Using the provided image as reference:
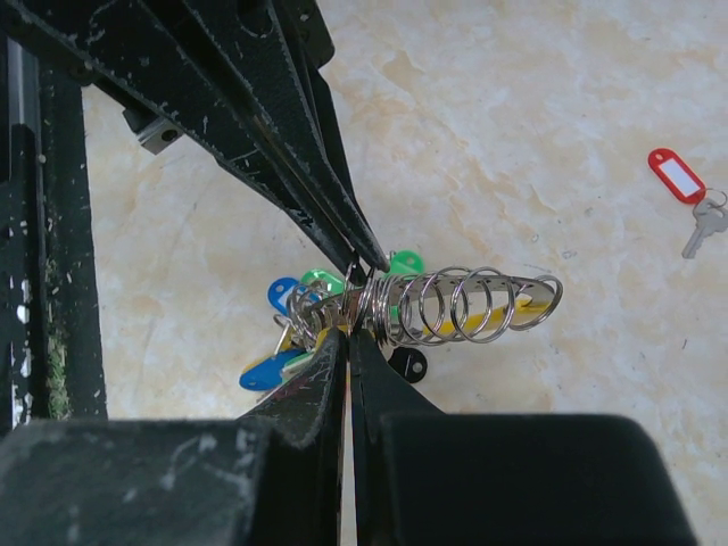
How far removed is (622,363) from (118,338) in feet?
1.04

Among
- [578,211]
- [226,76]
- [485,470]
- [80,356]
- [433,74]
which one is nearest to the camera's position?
[485,470]

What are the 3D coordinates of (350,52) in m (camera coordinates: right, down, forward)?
(-0.010, -0.178, 0.353)

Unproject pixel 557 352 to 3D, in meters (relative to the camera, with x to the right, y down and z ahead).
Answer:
(0.123, 0.048, 0.281)

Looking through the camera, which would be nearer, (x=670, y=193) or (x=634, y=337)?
(x=634, y=337)

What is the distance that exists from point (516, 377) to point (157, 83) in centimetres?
24.8

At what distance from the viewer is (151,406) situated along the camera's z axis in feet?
0.87

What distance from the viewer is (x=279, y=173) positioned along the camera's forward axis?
0.410 feet

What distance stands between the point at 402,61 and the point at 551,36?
0.421 feet

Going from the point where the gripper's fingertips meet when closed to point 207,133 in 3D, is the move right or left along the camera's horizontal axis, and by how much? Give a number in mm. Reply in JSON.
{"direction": "left", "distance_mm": 37}

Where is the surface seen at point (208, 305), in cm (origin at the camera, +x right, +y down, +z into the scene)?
(-9.9, 1.8, 28.5)

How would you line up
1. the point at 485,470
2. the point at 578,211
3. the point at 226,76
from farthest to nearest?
the point at 578,211, the point at 226,76, the point at 485,470

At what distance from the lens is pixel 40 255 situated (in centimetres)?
30.3

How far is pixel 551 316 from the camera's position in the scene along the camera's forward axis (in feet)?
0.95

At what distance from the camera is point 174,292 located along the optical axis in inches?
11.29

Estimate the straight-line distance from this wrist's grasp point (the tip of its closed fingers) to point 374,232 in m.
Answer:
0.16

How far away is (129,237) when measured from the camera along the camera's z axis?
0.978ft

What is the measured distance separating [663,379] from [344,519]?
277 millimetres

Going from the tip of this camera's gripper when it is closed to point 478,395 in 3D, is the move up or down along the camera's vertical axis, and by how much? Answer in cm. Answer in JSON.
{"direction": "down", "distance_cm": 5.2}

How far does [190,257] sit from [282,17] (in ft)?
0.70

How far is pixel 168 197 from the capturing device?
1.011 ft

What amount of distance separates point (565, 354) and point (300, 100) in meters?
0.24

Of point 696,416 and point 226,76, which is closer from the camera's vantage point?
point 226,76

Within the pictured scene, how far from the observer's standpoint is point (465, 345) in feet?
0.92

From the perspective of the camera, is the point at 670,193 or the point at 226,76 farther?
the point at 670,193

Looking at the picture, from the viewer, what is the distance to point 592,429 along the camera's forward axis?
3.4 cm

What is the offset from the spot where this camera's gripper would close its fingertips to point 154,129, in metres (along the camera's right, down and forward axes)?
(-0.072, -0.073, 0.011)
